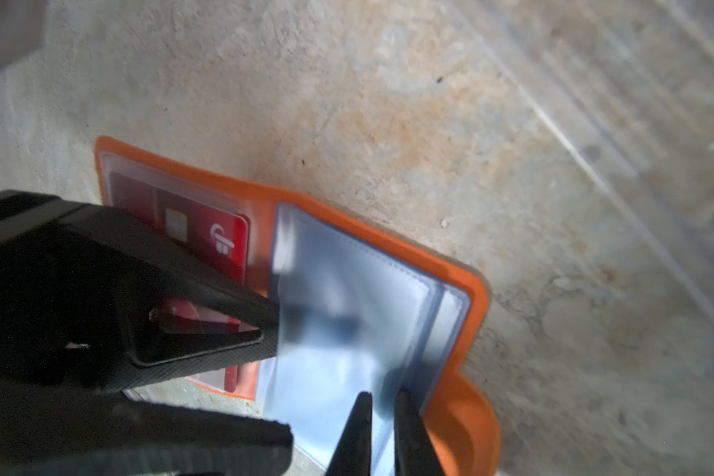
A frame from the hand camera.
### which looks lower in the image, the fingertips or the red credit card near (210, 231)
The fingertips are lower in the image.

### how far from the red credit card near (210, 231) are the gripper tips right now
8.4cm from the fingertips.

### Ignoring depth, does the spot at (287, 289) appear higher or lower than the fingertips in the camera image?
The spot at (287, 289) is higher in the camera image.

